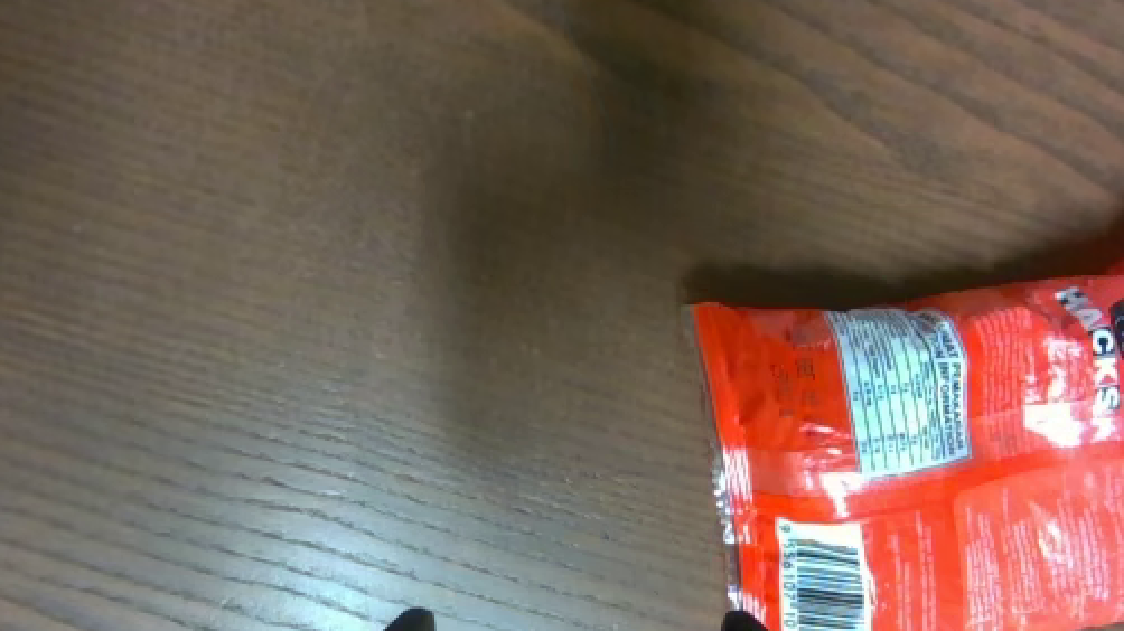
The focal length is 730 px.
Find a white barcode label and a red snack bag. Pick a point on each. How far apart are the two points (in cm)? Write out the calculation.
White barcode label: at (825, 580), depth ≈ 18.2 cm
Red snack bag: at (970, 432), depth ≈ 17.9 cm
Difference across the image ≈ 5.1 cm
Depth difference = 18.2 − 17.9 = 0.3 cm
Total distance = √(difference across the image² + depth difference²) = √(5.1² + 0.3²) = 5.1 cm
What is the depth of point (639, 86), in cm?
19.3
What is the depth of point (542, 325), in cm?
19.3
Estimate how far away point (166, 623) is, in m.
0.186
